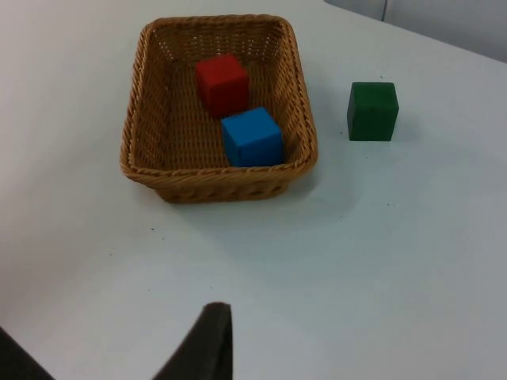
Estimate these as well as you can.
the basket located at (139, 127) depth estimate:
51.0 cm
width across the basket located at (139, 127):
19.6 cm
